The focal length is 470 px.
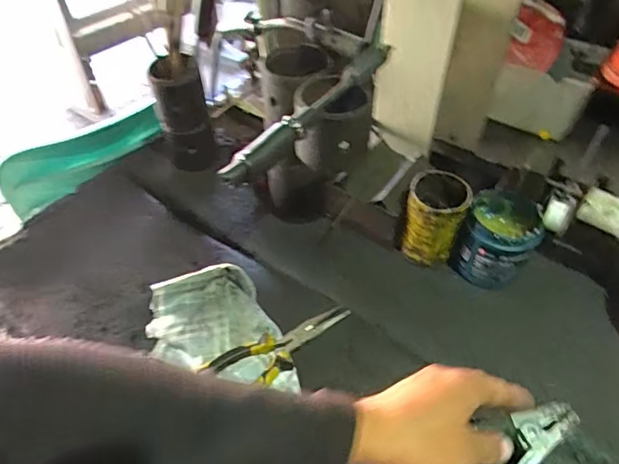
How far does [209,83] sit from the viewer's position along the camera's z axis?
0.904 meters

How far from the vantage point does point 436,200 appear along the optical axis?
65.0 centimetres

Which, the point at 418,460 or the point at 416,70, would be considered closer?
the point at 418,460

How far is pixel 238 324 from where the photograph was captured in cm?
58.5

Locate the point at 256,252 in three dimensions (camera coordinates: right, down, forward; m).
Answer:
(-0.078, 0.030, 0.689)

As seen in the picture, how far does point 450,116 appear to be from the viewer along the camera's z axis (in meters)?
1.150

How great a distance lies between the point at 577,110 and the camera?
2327 millimetres

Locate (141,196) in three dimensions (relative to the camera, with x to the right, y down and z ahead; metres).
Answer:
(-0.272, -0.058, 0.764)

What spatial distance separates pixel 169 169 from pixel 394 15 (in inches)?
18.24

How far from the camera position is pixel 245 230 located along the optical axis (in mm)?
720

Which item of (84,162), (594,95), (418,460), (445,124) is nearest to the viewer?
(418,460)

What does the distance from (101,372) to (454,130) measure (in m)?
1.084

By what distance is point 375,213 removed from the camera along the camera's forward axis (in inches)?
25.49

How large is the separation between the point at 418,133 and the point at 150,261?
0.559 meters

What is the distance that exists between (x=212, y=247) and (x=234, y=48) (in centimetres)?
33.0

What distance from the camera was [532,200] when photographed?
610mm

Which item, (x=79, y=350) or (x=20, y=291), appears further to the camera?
(x=20, y=291)

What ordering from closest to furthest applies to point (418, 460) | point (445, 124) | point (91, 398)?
point (91, 398) < point (418, 460) < point (445, 124)

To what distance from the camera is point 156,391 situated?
313 mm

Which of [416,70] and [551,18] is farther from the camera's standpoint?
[551,18]

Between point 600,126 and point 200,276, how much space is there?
8.029 ft

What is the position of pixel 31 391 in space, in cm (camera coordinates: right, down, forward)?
(-16.2, 9.3, 27.5)

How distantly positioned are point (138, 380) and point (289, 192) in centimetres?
42.3
